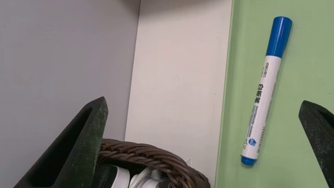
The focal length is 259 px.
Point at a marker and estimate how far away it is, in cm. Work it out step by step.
Position in the image: (266, 91)
Opposite edges: (248, 166), (284, 16)
Span in the image = sqrt((284 - 248)^2 + (166 - 16)^2) = 154 px
Physical span: about 14.4 cm
Depth = focal length * physical span / span in the image = 259 * 14.4 / 154 = 24.2 cm
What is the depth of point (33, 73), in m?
0.28
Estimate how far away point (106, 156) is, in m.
0.24
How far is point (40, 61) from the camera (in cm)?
28.4
